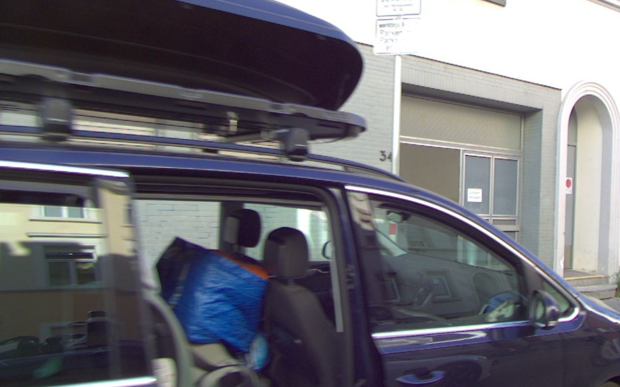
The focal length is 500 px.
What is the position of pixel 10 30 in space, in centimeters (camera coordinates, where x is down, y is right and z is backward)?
(-63, -119, -219)

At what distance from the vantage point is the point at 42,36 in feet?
7.44

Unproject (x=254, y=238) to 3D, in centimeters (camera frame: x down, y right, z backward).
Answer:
(23, -28, -266)

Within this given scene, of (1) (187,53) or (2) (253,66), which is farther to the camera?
(2) (253,66)

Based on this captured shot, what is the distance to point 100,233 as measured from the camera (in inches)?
53.7

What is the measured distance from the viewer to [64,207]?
140 centimetres

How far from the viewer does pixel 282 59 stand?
106 inches

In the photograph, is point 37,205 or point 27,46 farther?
point 27,46

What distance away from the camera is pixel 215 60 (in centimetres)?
258

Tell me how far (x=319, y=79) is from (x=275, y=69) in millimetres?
259

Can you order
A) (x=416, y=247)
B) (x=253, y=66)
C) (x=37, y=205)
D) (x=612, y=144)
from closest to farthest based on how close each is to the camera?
(x=37, y=205) → (x=253, y=66) → (x=416, y=247) → (x=612, y=144)

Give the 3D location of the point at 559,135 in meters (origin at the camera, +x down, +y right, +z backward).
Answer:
(-0.91, 4.09, -7.89)

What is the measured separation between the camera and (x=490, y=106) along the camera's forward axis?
776 cm

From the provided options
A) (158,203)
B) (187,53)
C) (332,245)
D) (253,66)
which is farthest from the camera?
(253,66)

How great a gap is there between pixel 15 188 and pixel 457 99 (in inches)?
272

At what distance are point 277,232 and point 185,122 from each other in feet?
1.81

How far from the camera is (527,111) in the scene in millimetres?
7912

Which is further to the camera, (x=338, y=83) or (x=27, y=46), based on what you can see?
(x=338, y=83)

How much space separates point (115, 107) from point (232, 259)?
1.07 metres

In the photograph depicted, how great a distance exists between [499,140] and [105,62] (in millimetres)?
7400

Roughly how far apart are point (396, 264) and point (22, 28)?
8.79ft

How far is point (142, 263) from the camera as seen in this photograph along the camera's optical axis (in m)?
2.30

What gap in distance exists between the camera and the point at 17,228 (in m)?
1.29
